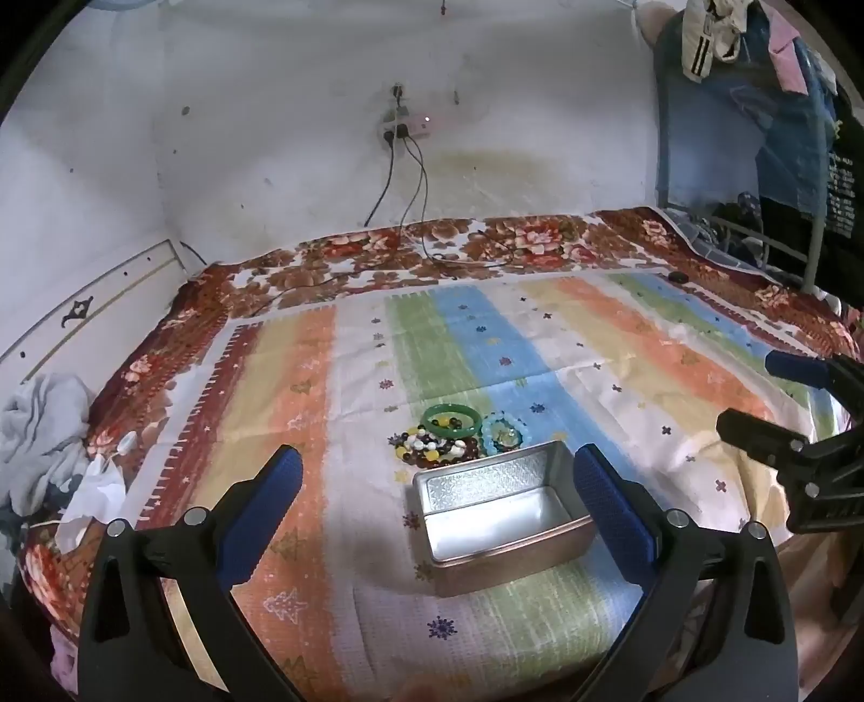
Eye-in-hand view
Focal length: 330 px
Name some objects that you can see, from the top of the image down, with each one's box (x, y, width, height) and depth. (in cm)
electrical wall socket: [381, 114, 54, 25], 94.7 cm
rectangular metal tin: [414, 441, 182, 156], 28.7 cm

